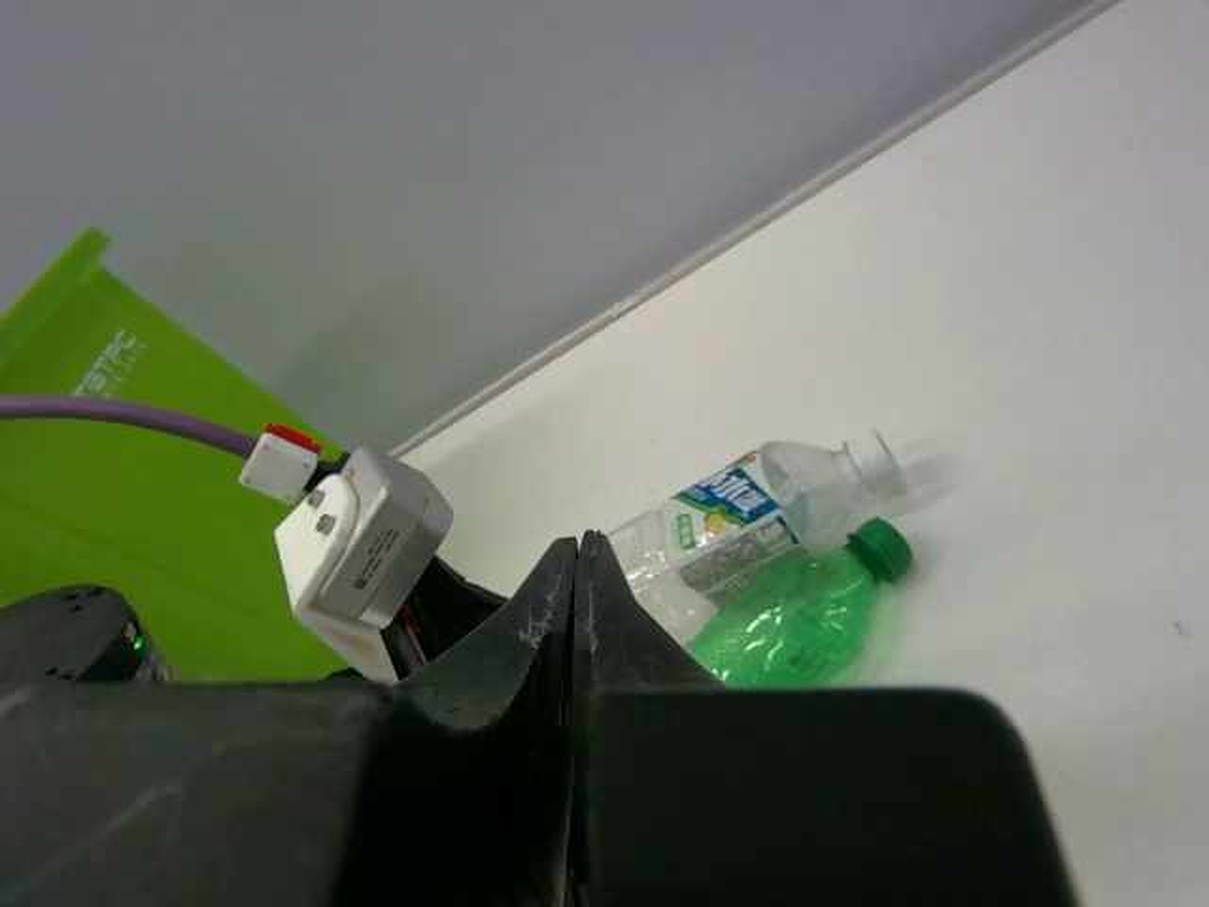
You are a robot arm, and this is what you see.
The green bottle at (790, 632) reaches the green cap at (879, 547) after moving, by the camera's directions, 49 millimeters to the right, 40 millimeters up and 13 millimeters forward.
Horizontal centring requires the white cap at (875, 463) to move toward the left.
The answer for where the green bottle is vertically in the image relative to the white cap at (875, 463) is down.
